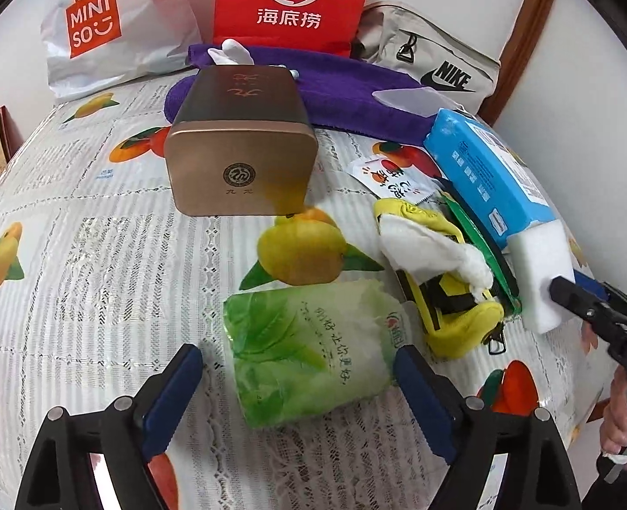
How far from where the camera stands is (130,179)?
16.3 centimetres

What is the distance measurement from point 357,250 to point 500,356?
13.2cm

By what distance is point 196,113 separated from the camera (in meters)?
0.119

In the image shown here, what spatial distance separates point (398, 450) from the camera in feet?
0.344

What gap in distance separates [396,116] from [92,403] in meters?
0.335

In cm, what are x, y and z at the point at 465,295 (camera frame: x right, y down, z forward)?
(9.1, 2.2, 14.0)

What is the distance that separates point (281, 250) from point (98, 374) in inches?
4.90

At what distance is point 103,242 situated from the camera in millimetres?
130

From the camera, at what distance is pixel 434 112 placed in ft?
1.004

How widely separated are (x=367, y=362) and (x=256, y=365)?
0.044 metres

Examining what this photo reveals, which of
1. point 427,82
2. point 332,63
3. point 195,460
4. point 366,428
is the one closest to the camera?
point 195,460

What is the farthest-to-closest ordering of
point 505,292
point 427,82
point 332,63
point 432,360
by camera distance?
1. point 427,82
2. point 332,63
3. point 505,292
4. point 432,360

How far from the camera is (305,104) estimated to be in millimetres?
222

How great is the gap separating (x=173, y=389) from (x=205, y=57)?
368mm

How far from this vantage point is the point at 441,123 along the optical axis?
0.244 m

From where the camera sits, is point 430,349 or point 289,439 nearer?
point 289,439

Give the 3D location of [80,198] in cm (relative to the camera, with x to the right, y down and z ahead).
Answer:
(-17.5, -4.8, 14.3)

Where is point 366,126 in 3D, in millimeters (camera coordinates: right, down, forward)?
(55, -132, 250)

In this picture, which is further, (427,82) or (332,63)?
(427,82)

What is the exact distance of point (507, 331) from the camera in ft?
0.533

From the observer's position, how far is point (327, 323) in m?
0.103

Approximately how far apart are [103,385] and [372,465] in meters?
0.138

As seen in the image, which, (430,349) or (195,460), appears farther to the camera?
(430,349)
